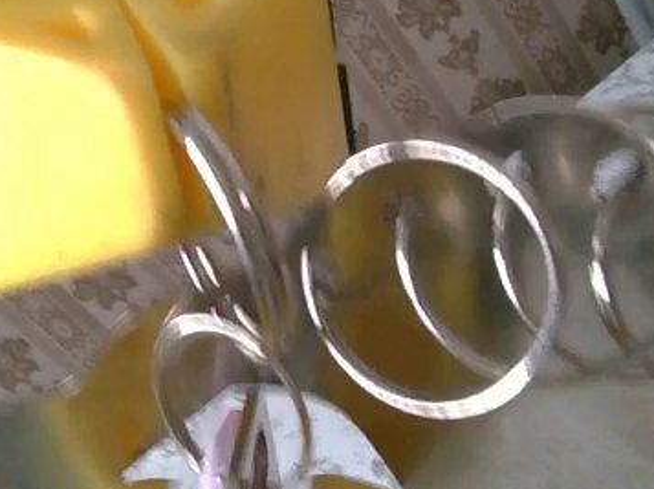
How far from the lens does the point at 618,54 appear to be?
0.792 meters

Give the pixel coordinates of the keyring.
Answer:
[429,275]

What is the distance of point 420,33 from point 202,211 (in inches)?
27.53

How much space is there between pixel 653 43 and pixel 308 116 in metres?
0.737

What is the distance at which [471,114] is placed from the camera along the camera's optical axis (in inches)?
30.23

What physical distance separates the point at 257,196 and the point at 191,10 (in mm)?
17

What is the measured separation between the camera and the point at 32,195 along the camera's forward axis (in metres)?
0.061

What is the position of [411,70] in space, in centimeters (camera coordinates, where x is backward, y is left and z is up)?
(-73.0, -8.2, 17.4)

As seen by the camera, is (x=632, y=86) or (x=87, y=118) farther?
(x=632, y=86)

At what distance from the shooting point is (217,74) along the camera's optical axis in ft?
0.185

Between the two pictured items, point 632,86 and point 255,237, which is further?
point 632,86

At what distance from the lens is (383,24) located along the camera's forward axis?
70.5cm

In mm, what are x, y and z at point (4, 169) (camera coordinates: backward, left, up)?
(-61, 29, 7)

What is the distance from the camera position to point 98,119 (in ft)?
0.180

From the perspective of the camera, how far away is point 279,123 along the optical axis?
0.217ft

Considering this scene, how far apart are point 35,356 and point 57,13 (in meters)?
0.737

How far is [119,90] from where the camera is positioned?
53mm
